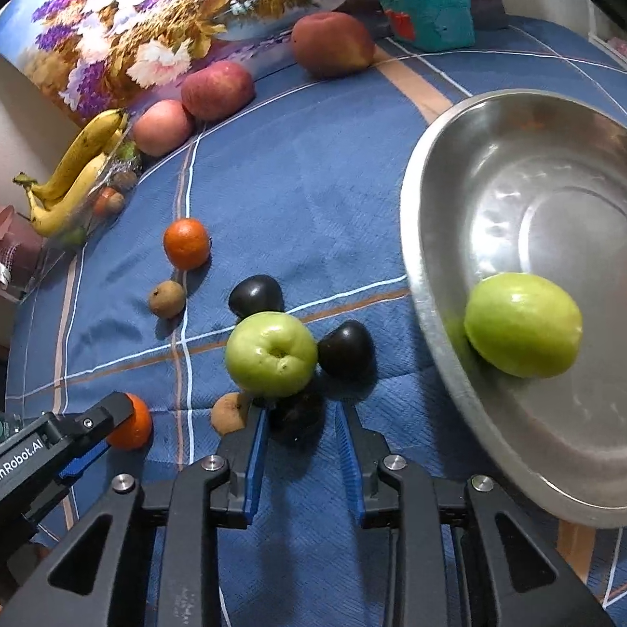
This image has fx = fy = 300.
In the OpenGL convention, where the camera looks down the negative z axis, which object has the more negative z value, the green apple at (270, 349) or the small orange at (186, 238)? the small orange
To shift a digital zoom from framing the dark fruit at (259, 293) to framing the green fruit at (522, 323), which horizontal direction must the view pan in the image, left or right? right
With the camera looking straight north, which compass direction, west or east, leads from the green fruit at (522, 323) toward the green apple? west
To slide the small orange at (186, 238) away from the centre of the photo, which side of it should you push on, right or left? right
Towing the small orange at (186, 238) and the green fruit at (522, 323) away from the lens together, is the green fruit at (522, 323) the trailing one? yes
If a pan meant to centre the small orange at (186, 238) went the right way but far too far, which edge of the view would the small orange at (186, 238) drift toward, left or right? right
